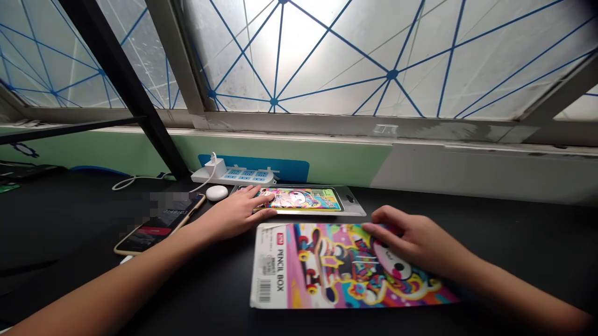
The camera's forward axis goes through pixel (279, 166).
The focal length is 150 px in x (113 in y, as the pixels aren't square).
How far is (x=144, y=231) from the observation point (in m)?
0.272

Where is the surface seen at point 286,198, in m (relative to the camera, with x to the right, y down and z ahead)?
(0.016, 0.096, 0.331)

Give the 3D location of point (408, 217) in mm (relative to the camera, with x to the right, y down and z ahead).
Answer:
(182, 95, 208)

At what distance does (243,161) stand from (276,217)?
24.3 cm

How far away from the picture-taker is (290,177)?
467 millimetres

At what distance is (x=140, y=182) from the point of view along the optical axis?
0.509 m

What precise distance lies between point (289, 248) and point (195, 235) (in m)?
0.134

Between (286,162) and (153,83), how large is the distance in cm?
50.3

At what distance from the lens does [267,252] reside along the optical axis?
0.199 meters

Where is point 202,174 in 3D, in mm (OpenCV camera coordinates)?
(-226, 30, 434)

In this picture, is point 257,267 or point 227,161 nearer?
point 257,267

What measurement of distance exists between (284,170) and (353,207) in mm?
226

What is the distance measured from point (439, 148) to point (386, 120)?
14.9cm

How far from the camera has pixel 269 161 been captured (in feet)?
1.459

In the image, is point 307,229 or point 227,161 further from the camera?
point 227,161

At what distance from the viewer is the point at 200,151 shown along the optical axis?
45.6cm

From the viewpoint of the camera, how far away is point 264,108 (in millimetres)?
412

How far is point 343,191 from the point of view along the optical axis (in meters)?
0.357

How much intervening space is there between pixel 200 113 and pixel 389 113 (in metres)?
0.516

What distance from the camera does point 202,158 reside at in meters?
0.470
